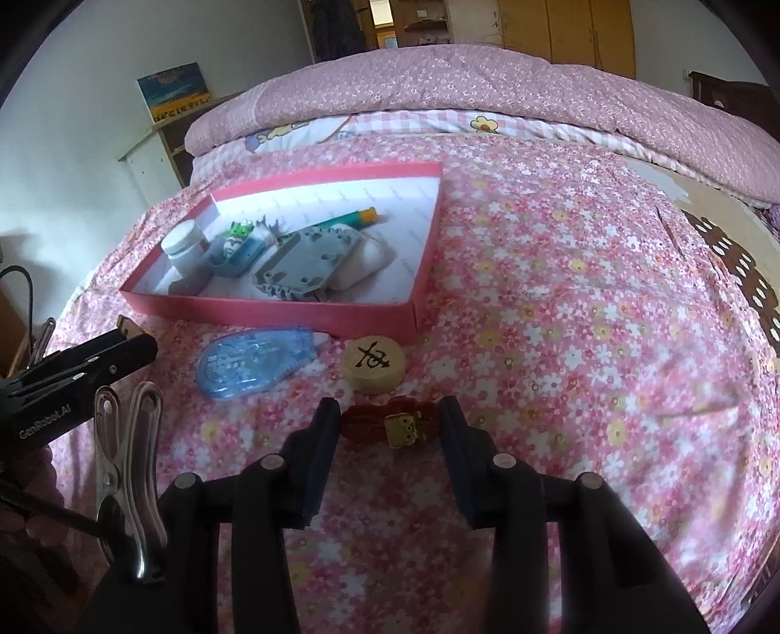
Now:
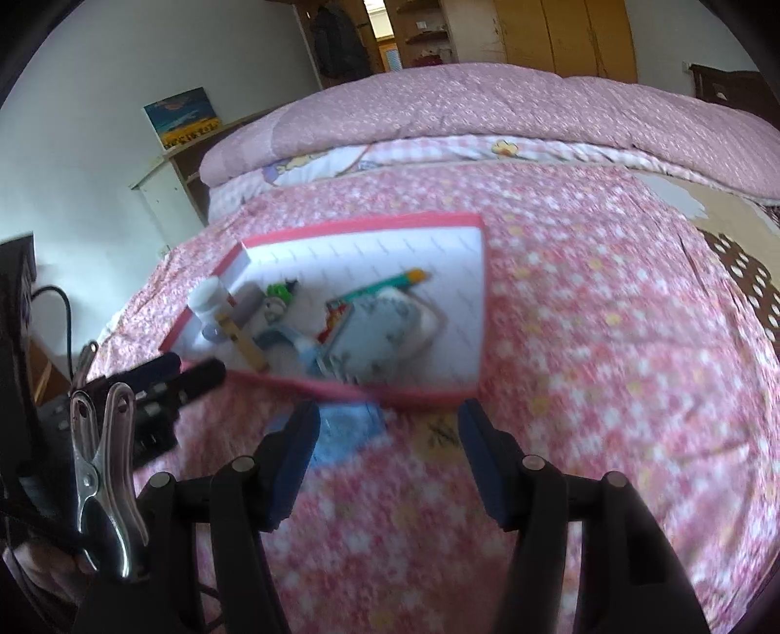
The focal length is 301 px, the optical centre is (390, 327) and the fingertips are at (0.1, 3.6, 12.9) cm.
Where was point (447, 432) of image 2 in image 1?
[379, 356]
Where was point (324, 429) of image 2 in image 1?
[253, 351]
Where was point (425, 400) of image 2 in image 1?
[359, 319]
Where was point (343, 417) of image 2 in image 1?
[273, 338]
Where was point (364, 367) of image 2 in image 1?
[296, 282]
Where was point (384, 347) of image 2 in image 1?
[319, 267]
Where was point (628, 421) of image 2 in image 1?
[594, 365]
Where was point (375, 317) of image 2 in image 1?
[317, 243]
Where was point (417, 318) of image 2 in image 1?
[358, 245]
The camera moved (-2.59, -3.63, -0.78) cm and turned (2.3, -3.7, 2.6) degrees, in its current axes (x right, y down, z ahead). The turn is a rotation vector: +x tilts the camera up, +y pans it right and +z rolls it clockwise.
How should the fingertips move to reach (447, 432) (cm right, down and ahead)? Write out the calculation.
Match in image 1: (379, 356)
Lens distortion: too large to triangulate
Estimated depth ≈ 14.9 cm
Right of the camera ≈ 3.0 cm
Down from the camera ≈ 5.5 cm
Offset = (right, down, depth) − fingertips = (3.0, 5.5, 14.9) − (0.1, 3.6, 12.9) = (2.9, 1.9, 2.0) cm
Would closing now pinch that exact spot? no
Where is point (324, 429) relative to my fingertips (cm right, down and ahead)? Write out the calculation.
Match in image 1: (253, 351)
Lens distortion: small
Corrected for the turn = (253, 351) rotated by (-2.3, 3.7, -2.6) degrees = (277, 368)
Parallax in y = 368 − 429 = -61 px
Pixels from centre = 368 − 327 = 41 px
Depth = (focal length × move down − pixels from centre × move ahead) ÷ parallax = (301 × (-3.63) − 41 × (-0.78)) ÷ (-61) = (-1092.63 − (-31.98)) ÷ (-61) = -1060.65 ÷ (-61) = 17.4 cm
Right of the camera ≈ -4.0 cm
Down from the camera ≈ 6.3 cm
Offset = (right, down, depth) − fingertips = (-4.0, 6.3, 17.4) − (0.1, 3.6, 12.9) = (-4.1, 2.7, 4.5) cm
Would closing now pinch that exact spot? no
